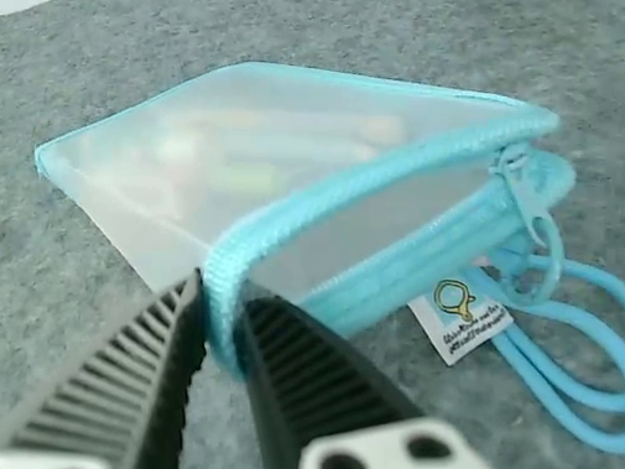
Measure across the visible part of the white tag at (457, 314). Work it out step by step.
Real size ≈ 2.4 cm
Opposite edges: (426, 336), (485, 296)
Size in the image = √((485 − 426)² + (336 − 296)²) = 71 px
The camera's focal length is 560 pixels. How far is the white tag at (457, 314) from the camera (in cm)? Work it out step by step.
Depth = focal length × real size ÷ size in the image = 560 × 2.4 ÷ 71 = 18.9 cm
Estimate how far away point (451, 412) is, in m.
0.182
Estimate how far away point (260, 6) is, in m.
0.346
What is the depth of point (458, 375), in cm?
18.8
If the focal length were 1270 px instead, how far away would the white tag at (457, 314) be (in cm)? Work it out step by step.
Depth = focal length × real size ÷ size in the image = 1270 × 2.4 ÷ 71 = 42.9 cm
